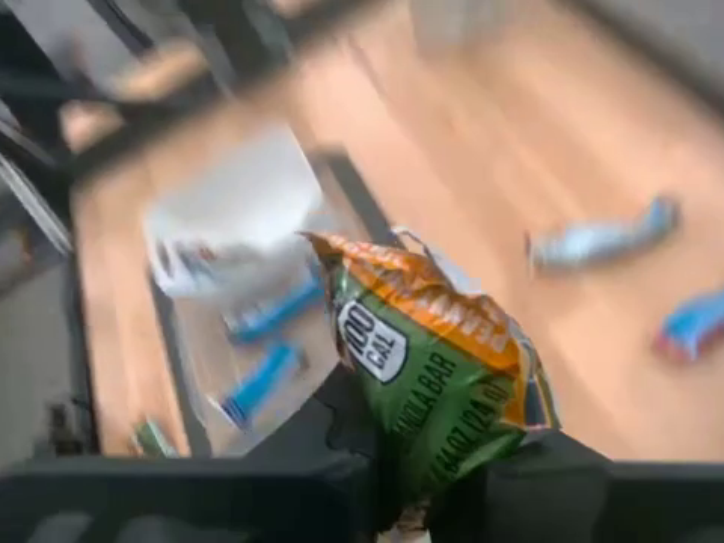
Find the distance between the surface at x=450, y=133 and the surface at x=202, y=353. Tell me briefly.
Close to 0.383 m.

Find the distance between the surface at x=98, y=355 and the surface at x=116, y=217. Tell me briefly.
Close to 0.214 m.

Find the distance between the surface at x=65, y=199 and the surface at x=257, y=294. Tell me briefly.
Close to 0.426 m.

